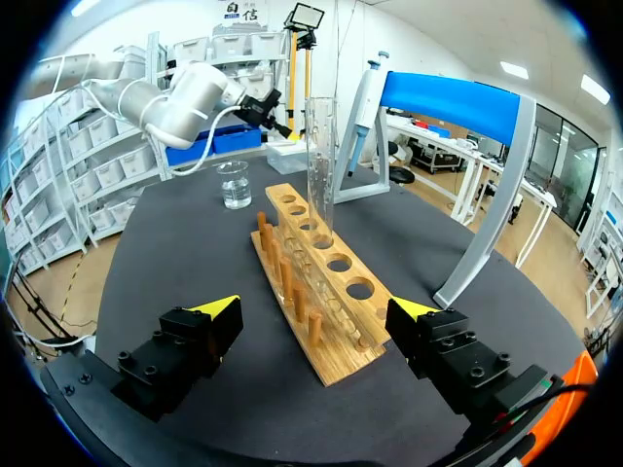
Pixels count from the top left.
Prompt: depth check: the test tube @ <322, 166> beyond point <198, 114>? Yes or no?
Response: no

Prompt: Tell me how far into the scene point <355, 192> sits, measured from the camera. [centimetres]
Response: about 43.5cm

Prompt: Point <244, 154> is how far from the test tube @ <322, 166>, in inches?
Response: about 85.1in

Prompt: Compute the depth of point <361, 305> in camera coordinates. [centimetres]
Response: about 13.5cm

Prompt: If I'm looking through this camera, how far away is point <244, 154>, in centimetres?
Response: about 202.0cm

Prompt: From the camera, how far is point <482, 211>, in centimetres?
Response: about 203.0cm

